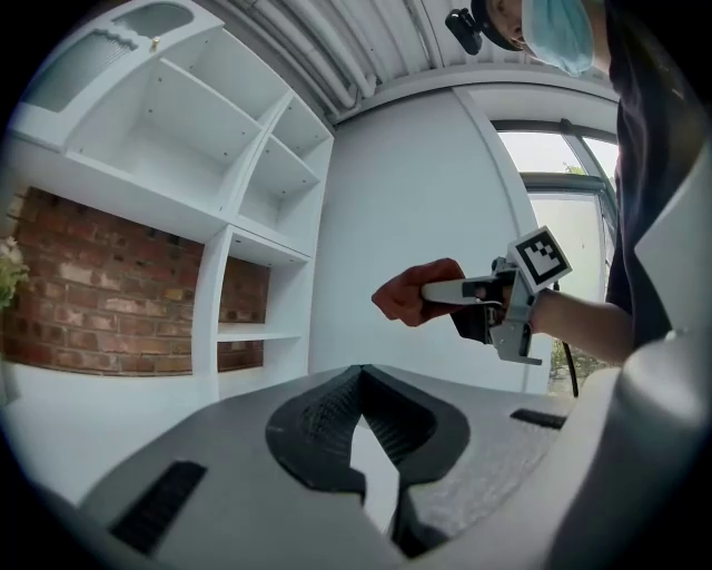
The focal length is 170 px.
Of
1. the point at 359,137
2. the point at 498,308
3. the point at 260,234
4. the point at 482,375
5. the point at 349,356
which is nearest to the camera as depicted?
the point at 498,308

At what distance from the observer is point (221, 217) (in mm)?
305

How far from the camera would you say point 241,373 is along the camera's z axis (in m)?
0.513

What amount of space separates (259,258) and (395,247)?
1.929 ft

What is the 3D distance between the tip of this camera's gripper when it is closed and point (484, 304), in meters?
0.172

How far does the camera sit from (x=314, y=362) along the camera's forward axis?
0.901m

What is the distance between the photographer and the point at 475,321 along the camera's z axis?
0.684ft

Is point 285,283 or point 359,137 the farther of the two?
point 359,137

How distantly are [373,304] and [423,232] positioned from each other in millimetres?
415

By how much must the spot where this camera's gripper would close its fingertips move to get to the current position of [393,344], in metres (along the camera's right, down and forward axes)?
(0.145, 0.221, 0.605)

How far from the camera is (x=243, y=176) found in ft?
1.110

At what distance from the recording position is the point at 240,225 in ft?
1.141

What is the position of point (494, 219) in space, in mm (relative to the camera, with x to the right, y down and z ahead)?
(592, -276, 592)

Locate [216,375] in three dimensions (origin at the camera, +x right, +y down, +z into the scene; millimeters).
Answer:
(-312, 203, 274)

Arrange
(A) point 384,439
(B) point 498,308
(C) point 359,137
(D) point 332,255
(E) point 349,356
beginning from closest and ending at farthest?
(A) point 384,439 → (B) point 498,308 → (E) point 349,356 → (D) point 332,255 → (C) point 359,137

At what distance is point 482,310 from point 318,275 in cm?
89.4

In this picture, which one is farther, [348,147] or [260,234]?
[348,147]

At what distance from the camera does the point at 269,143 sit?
413 mm

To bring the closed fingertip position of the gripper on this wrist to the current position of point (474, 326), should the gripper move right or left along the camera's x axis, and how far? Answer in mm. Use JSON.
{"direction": "right", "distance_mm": 159}

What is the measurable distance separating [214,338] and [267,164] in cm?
60.3

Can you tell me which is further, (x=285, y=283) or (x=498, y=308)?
(x=285, y=283)

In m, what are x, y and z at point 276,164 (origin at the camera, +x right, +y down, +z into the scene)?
(-0.304, -0.439, 0.508)

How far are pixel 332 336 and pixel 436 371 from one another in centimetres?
53.7

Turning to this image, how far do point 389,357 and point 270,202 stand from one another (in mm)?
887

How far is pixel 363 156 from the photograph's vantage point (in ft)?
3.323

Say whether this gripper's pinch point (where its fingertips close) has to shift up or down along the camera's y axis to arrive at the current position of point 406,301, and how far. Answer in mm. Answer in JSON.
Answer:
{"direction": "up", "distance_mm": 27}

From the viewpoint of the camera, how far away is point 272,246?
1.416ft
